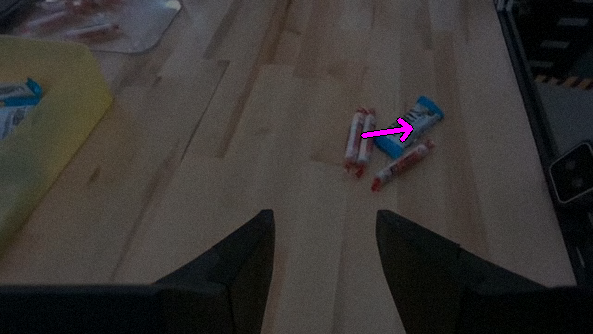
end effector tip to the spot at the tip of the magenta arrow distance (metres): 0.24
